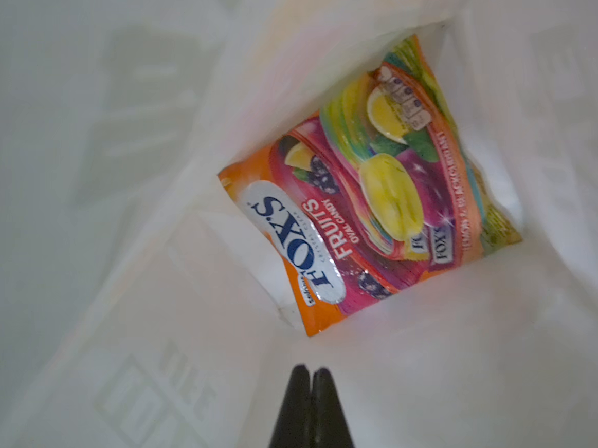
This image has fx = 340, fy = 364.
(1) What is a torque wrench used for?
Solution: A torque wrench is used to tighten a nut or bolt to a set amount of turning force.
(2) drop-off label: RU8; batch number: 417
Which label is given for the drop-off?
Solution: The drop-off label is RU8.
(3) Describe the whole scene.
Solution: A brightly coloured packet with fruit pictures lies inside what looks like a white bag. Faint, blurry lettering shows on the pale material at the lower left. The dark tips of a gripper poke in from the bottom edge.
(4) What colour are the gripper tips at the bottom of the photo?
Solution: The gripper tips are black.
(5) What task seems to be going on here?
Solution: The gripper seems to be either reaching for an item inside a white bag or placing it there.
(6) Not the length, the width: how wide is the candy packet seen at (370, 191)?
Solution: 13.5 centimeters
